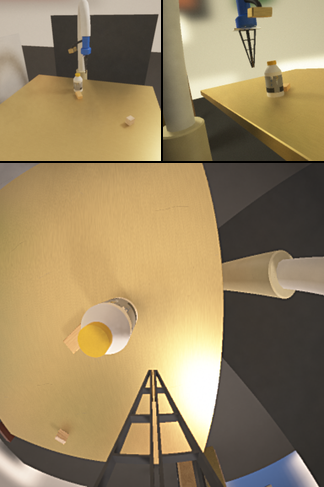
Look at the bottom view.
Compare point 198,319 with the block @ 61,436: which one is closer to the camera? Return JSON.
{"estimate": "point 198,319"}
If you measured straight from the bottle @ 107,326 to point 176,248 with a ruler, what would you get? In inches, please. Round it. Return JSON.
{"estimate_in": 6}
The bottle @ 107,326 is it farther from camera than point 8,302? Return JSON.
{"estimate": false}
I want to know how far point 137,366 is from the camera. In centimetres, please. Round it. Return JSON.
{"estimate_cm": 26}
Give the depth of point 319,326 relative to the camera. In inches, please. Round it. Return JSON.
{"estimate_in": 11}
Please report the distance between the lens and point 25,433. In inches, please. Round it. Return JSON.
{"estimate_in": 13}
